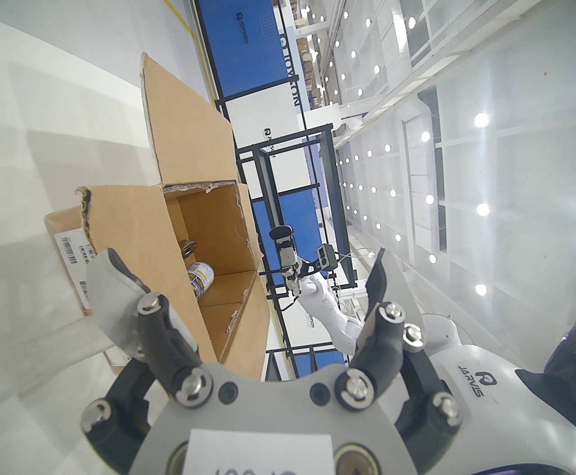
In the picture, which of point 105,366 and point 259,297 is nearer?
point 105,366

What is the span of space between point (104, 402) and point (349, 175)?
729.7 cm

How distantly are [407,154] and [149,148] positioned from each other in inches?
226.88

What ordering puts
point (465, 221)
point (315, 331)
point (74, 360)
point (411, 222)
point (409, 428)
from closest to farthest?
point (409, 428) → point (74, 360) → point (315, 331) → point (465, 221) → point (411, 222)

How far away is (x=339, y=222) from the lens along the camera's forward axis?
1109 millimetres

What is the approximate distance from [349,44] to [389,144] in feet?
8.38

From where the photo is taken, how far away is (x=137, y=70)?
4.752ft

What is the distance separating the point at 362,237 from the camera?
262.38 inches

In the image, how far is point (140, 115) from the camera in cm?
43.4

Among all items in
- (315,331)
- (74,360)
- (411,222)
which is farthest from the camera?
(411,222)

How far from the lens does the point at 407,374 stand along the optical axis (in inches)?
2.91

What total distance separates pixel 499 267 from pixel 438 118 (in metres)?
3.04

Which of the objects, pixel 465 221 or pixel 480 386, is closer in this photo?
pixel 480 386

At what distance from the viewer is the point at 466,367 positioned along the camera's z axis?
39.9cm

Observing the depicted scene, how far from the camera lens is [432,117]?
412.3 centimetres

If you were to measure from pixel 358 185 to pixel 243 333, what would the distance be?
22.788 ft

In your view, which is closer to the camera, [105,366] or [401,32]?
[105,366]

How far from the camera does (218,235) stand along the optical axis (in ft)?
1.75

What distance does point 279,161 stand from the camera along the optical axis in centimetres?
302.1

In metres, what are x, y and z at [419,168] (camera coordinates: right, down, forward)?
(3.181, -1.617, 4.621)

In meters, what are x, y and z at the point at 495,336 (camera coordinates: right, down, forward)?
(4.235, 1.830, 3.817)

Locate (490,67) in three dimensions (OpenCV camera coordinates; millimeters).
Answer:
(3424, -2760, 3002)

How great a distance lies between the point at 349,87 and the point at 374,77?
85.2 cm
